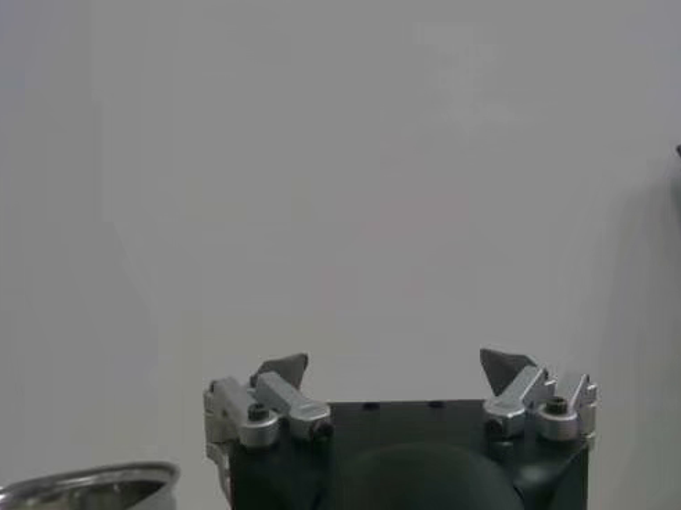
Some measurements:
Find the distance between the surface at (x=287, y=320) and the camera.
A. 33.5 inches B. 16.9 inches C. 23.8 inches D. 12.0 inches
C.
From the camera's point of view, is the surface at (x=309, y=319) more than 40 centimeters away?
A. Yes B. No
A.
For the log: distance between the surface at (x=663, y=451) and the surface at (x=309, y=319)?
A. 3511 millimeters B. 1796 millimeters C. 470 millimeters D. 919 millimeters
C.
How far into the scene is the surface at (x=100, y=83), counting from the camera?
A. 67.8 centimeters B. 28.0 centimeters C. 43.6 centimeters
A.
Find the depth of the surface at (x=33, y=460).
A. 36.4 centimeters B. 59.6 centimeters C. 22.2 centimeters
B.
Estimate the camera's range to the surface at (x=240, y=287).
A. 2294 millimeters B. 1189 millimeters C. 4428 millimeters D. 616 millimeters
D.
